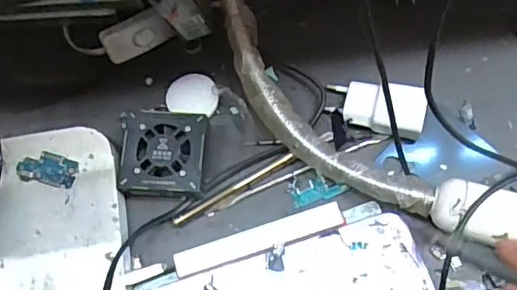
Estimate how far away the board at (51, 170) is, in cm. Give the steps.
Edge pixels: (17, 162), (77, 173)
Actual size ~ 4.2 cm
Size in pixels = sqrt((77 - 17)**2 + (173 - 162)**2) = 61 px
Focal length ~ 550 px
Depth = focal length * actual size / size in pixels = 550 * 4.2 / 61 = 37.9 cm
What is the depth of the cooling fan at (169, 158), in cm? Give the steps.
Edge pixels: (120, 153), (203, 153)
Actual size ~ 5.9 cm
Size in pixels = 203 - 120 = 83 px
Depth = focal length * actual size / size in pixels = 550 * 5.9 / 83 = 39.1 cm
